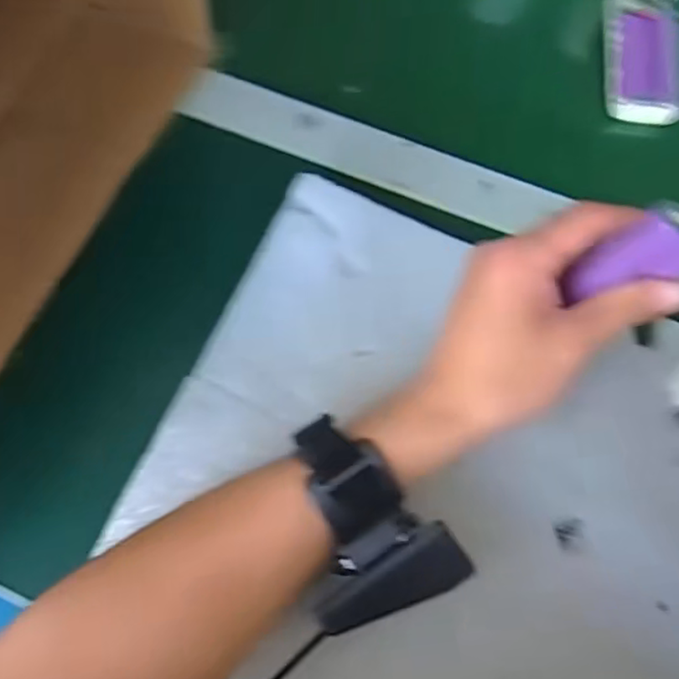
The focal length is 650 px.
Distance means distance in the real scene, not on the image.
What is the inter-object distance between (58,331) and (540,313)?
0.275 meters

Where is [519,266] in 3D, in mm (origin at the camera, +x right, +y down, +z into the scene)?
(75, -31, 278)

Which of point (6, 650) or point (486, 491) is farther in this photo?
point (486, 491)

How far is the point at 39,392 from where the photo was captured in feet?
1.244

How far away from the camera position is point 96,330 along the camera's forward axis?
0.405 meters

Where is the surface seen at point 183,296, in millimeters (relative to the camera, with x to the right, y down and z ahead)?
(-106, -29, 436)

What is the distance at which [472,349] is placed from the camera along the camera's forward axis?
28.3 cm

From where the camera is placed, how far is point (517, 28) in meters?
0.541

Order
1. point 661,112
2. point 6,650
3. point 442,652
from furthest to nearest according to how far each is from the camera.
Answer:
point 661,112, point 442,652, point 6,650

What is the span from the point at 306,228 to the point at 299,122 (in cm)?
10.0

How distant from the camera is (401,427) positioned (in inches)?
11.31

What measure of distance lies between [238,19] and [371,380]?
1.629ft

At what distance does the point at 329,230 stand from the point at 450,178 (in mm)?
102

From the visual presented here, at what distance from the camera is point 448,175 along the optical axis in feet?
1.419

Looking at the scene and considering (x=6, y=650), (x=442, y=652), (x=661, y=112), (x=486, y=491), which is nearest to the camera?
(x=6, y=650)

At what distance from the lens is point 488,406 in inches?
11.03

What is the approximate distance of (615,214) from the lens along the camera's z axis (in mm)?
270

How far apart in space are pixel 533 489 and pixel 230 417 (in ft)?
0.532

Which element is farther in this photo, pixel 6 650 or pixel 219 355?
pixel 219 355

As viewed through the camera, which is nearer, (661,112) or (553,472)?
(553,472)

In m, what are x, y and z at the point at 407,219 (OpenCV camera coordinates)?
(0.039, -0.071, 0.384)

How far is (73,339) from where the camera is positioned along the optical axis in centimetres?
39.4
